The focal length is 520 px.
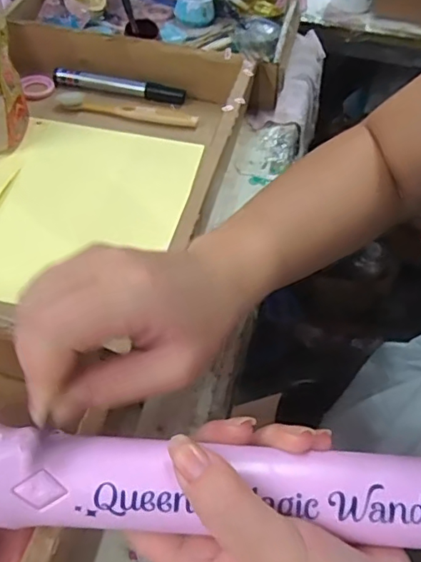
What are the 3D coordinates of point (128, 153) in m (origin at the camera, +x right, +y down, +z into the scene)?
(-0.075, -0.115, 0.466)

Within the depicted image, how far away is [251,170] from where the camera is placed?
47.9cm

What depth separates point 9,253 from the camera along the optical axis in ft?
1.239

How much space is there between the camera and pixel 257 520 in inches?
7.61

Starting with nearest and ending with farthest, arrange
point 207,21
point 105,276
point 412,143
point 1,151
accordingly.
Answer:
point 105,276 < point 412,143 < point 1,151 < point 207,21

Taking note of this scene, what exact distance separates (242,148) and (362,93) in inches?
20.17

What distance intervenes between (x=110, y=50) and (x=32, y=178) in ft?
0.566

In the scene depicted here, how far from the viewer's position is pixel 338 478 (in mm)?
221

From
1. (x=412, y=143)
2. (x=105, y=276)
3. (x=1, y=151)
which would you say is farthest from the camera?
(x=1, y=151)

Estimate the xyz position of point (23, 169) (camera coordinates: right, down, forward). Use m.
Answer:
(-0.161, -0.095, 0.432)

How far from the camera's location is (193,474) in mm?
202

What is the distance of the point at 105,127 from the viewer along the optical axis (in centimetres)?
48.8

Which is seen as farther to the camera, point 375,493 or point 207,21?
point 207,21

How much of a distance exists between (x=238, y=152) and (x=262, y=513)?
360mm

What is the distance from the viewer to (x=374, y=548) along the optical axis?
22.1cm

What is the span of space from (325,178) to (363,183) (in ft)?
0.078

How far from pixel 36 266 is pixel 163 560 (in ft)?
0.749

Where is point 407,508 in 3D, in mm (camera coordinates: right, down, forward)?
(78, 91, 217)

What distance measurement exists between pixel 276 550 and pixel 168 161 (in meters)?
0.348

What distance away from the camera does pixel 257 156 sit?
49.0cm

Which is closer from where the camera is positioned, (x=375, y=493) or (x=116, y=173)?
(x=375, y=493)

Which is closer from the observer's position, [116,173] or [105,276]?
[105,276]

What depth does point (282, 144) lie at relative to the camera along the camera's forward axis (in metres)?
0.505
